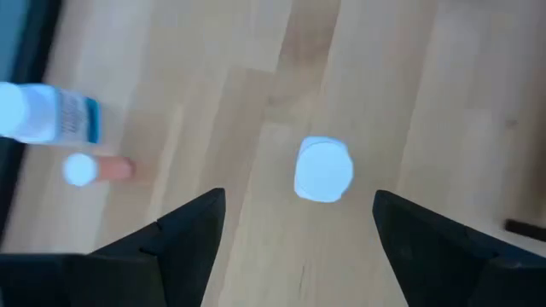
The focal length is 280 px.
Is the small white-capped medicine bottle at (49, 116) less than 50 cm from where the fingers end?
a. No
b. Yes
b

